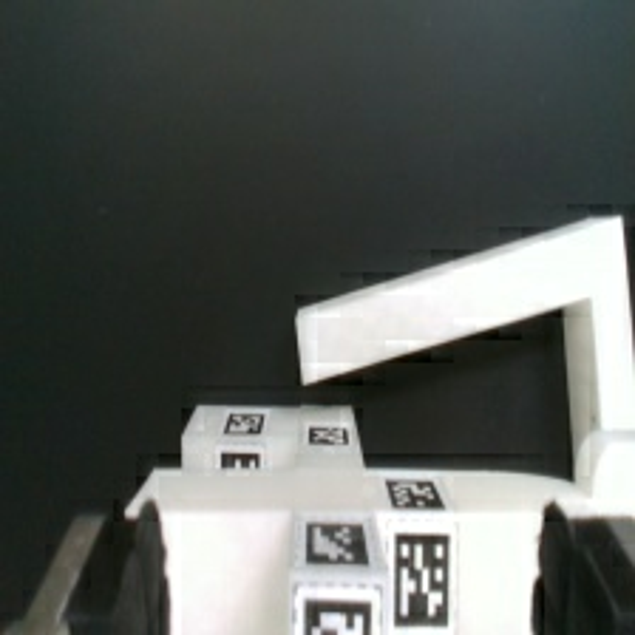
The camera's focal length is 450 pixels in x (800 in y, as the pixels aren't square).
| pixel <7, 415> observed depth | 256mm |
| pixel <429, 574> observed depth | 156mm |
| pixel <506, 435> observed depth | 256mm |
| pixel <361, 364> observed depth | 223mm |
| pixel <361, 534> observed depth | 144mm |
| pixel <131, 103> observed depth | 247mm |
